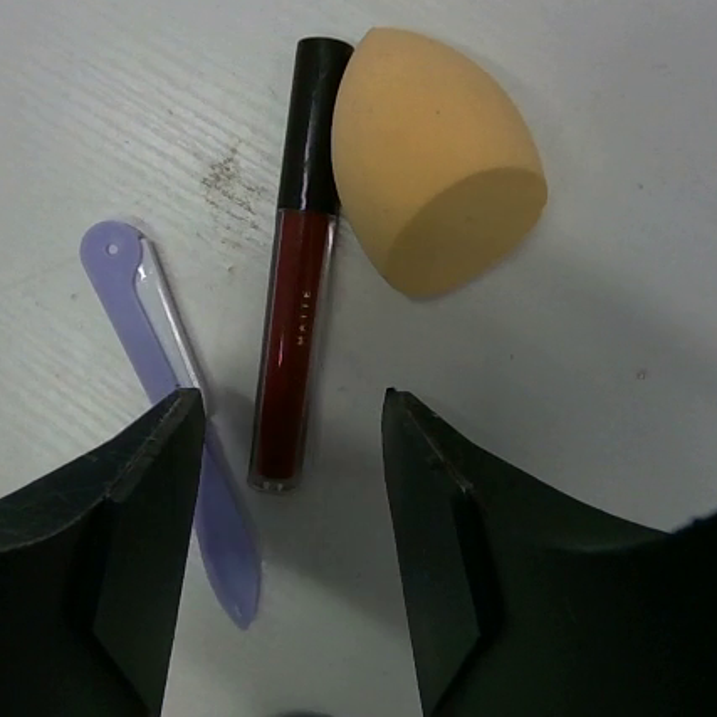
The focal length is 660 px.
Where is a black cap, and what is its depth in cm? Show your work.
Position in the image: (313, 126)
Edges: (307, 209), (324, 37)
Size in pixels = sqrt((324 - 307)^2 + (209 - 37)^2) = 173 px
Actual size: about 3.9 cm
Distance from the camera = focal length * actual size / size in pixels = 660 * 3.9 / 173 = 14.9 cm
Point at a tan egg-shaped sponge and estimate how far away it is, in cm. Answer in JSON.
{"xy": [439, 163], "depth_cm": 11.9}
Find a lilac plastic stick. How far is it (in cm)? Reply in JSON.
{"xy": [163, 366], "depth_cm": 16.3}
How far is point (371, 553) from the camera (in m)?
0.163
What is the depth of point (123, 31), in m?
0.159
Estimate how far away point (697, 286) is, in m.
0.152
